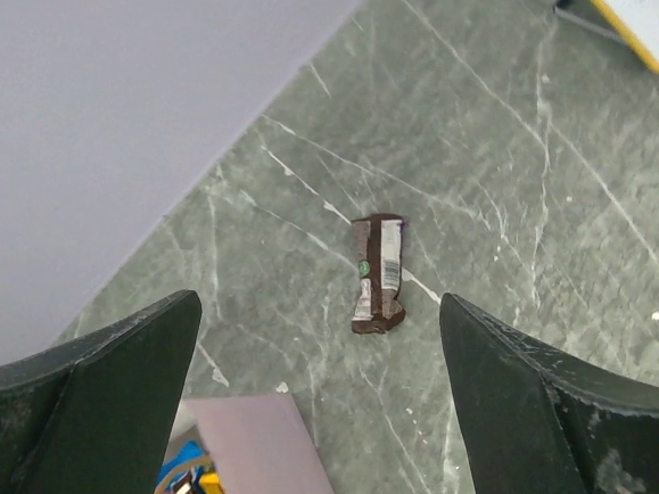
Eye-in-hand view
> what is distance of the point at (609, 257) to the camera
0.413 m.
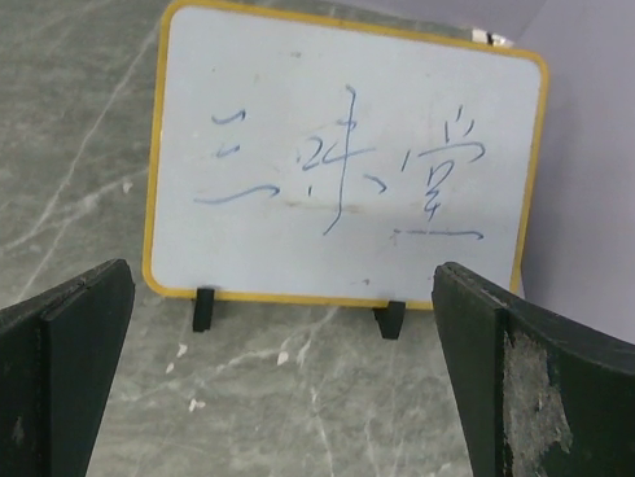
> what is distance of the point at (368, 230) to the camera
0.394 m.
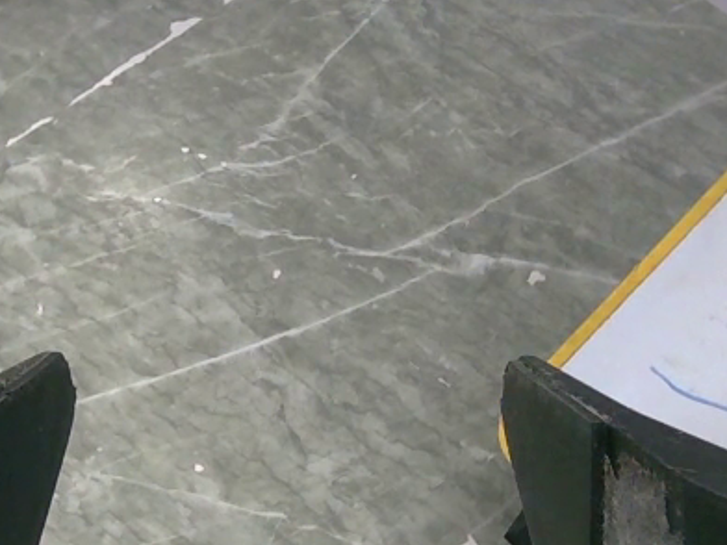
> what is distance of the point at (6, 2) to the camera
0.441 m.
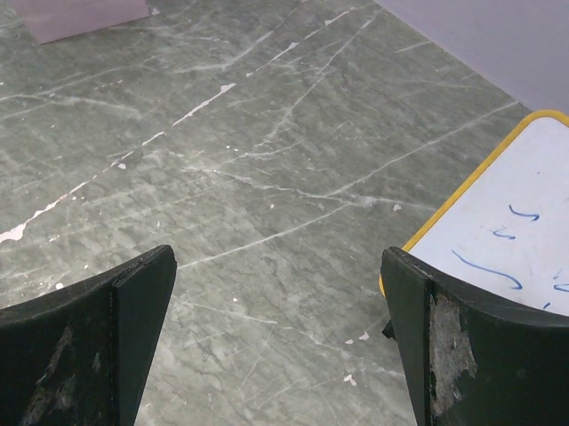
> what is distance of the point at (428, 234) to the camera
0.310 m.
